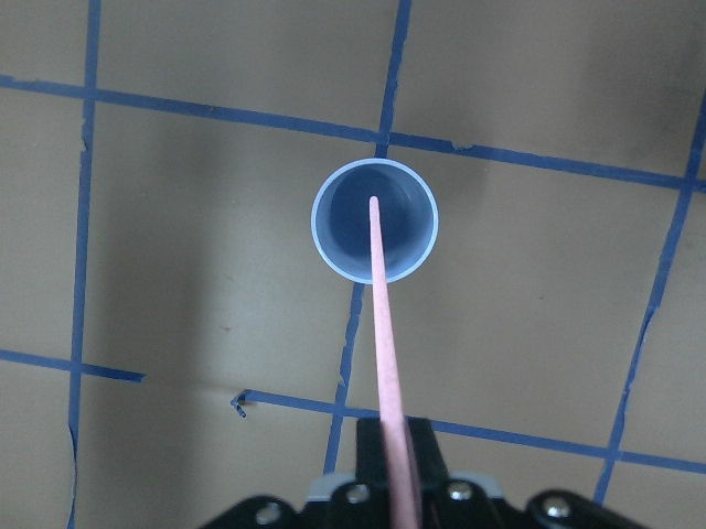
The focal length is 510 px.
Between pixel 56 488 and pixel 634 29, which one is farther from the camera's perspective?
pixel 56 488

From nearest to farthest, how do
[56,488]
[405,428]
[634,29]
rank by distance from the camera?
[405,428], [634,29], [56,488]

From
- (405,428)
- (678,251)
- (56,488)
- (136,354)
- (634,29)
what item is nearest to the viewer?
(405,428)

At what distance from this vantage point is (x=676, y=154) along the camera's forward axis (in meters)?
0.401

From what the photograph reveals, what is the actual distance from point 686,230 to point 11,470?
63.9cm

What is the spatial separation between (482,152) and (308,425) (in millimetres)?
279

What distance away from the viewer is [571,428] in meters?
0.449

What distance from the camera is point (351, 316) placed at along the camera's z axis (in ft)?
1.440

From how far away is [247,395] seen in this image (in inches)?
17.99

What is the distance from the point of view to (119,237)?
435 mm

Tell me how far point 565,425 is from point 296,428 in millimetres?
237

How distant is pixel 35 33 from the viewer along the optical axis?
0.405 metres

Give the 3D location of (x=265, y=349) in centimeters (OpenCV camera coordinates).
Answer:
(-7.9, 7.5, 44.9)

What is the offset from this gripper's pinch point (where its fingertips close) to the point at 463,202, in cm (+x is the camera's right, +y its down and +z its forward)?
(7.6, -10.8, 25.5)

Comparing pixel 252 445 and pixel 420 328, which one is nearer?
pixel 420 328

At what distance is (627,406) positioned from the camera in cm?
44.2

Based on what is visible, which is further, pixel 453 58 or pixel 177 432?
pixel 177 432

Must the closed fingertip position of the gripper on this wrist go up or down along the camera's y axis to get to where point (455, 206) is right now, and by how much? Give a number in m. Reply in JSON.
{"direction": "up", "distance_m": 0.105}

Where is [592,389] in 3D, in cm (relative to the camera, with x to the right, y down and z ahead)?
(20.5, 10.8, 44.1)

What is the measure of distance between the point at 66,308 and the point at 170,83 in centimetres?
21.6

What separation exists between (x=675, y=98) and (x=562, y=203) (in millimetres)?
114

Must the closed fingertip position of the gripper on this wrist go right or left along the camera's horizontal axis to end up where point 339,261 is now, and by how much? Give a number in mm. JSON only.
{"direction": "left", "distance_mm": 22}

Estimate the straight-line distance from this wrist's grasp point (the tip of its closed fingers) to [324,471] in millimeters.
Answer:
338

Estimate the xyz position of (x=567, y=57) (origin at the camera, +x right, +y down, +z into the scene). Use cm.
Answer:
(16.2, -15.8, 39.0)

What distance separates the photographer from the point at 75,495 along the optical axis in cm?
48.7

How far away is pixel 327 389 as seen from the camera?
1.486 feet

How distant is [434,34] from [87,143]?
0.291m
